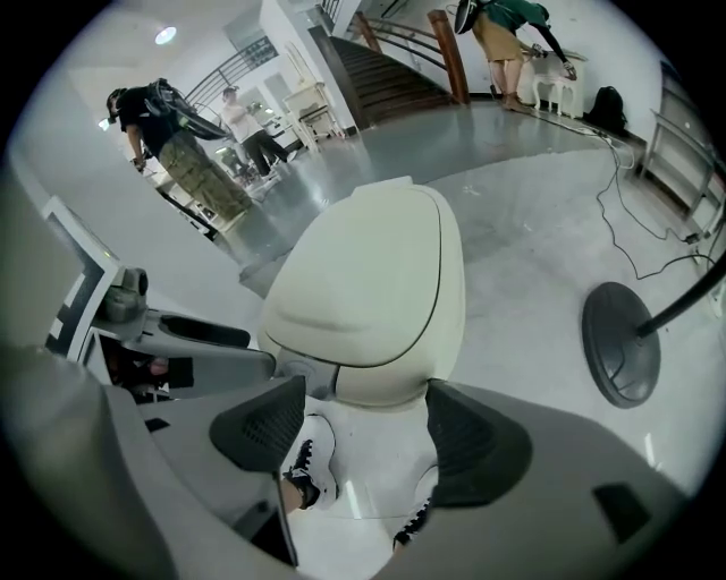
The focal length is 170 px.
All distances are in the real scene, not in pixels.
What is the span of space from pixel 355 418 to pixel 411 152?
1.021 metres

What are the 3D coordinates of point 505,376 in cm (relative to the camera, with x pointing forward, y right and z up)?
(35.1, 37.6, -22.8)

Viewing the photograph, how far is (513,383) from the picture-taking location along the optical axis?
33.2 cm

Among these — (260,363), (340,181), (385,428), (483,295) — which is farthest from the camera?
(340,181)

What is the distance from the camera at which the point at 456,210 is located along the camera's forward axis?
19.65 inches

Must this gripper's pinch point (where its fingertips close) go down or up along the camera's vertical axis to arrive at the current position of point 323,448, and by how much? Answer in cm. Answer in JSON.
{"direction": "down", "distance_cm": 40.7}

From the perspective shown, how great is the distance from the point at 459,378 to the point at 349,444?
14.61 inches

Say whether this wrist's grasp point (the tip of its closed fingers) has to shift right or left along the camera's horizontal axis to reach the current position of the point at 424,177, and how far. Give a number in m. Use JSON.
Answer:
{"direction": "right", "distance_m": 0.187}

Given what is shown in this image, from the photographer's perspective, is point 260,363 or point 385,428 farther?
point 385,428

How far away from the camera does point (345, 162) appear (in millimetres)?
843

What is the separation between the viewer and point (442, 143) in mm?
565

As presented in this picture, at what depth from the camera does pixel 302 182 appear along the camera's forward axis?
0.935 m

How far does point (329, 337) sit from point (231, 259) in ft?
1.986

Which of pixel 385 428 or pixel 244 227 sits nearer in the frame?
pixel 385 428

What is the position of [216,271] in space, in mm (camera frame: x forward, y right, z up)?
(461, -499, 69)

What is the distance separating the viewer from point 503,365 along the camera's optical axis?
14.50 inches

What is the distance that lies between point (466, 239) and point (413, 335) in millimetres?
636

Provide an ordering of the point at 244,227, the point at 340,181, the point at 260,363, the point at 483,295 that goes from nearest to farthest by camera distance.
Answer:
1. the point at 260,363
2. the point at 483,295
3. the point at 340,181
4. the point at 244,227

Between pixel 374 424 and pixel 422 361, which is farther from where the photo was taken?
pixel 374 424

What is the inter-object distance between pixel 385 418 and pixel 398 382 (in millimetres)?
423

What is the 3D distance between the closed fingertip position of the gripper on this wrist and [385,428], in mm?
441

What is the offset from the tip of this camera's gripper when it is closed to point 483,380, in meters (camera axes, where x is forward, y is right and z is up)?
(0.267, 0.327, -0.185)

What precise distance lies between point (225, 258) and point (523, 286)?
1.021m

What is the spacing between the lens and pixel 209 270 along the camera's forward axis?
439 mm

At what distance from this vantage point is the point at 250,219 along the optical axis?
0.999m

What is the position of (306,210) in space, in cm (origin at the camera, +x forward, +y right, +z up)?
(61.7, -23.1, 32.5)

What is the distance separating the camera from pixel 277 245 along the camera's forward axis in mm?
540
